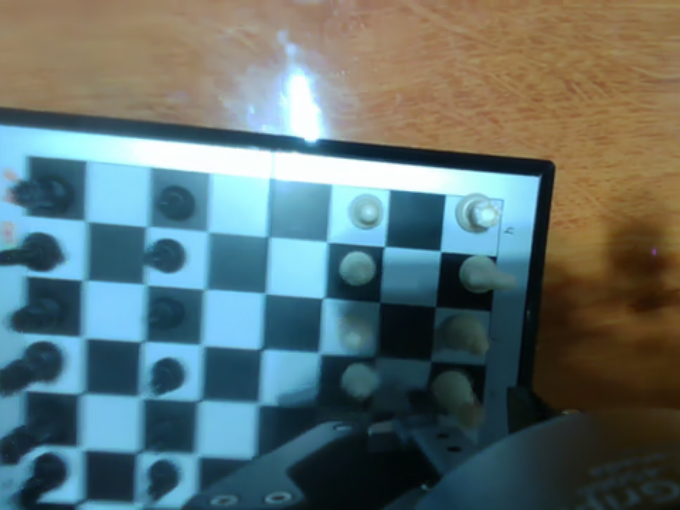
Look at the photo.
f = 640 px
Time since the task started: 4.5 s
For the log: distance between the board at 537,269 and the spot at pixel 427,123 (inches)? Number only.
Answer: 2.9
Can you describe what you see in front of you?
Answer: I see a chessboard with dark pieces on the left and pale pieces on the right, resting on a brown wooden surface. A bright light is reflecting near the board's top edge, and part of a dark gripper is visible at the bottom right.
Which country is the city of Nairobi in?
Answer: Nairobi is in Kenya.
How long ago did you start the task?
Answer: 4.5 seconds ago.
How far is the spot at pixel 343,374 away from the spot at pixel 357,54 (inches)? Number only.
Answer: 5.0
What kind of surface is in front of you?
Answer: A brown wooden surface.
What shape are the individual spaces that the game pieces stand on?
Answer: They are square.
